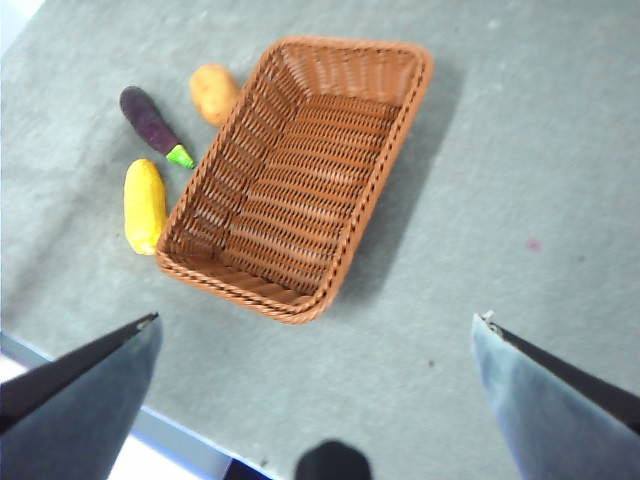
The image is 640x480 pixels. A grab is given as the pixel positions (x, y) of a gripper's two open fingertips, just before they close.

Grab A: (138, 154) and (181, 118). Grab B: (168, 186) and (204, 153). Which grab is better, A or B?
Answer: A

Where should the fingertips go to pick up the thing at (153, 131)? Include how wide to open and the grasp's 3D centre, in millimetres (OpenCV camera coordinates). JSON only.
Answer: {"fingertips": [[141, 149], [177, 121]], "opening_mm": 58, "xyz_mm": [-216, -132, 578]}

